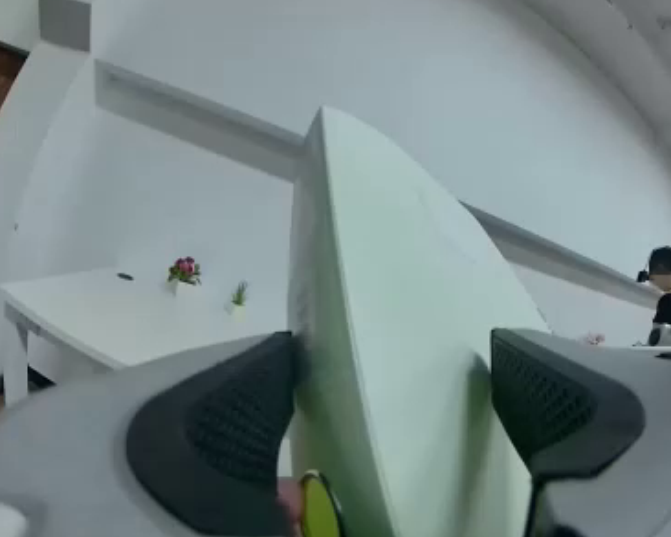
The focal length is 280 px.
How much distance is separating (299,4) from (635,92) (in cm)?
300.8

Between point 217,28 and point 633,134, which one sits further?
point 633,134

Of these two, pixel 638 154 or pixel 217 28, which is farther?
pixel 638 154

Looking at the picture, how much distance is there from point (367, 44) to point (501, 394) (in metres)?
1.411

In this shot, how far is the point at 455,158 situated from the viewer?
3.684 ft

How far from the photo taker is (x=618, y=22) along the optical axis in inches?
31.01

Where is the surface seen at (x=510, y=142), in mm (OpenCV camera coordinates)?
(927, -655, 1171)

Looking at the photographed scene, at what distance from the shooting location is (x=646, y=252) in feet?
4.930

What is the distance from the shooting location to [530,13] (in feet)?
3.645

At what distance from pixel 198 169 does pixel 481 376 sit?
1300mm

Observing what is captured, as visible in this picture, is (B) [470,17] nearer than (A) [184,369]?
No

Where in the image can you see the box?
(391, 288)

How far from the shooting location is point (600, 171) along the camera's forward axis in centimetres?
132.4

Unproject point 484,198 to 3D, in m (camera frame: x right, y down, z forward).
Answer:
(0.714, -0.318, 1.167)

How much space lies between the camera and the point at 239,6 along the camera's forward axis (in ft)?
2.962

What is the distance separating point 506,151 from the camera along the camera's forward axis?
117.1cm

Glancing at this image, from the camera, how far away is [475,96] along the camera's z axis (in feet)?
3.653

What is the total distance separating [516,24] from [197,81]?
196.5 cm
